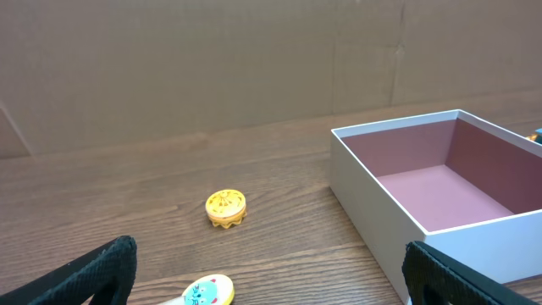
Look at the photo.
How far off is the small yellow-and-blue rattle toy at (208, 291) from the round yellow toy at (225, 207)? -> 10.8 centimetres
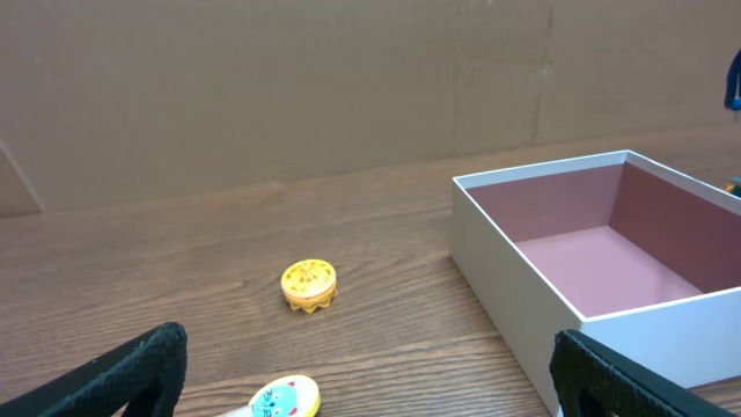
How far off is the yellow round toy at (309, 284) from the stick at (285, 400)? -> 10.9 centimetres
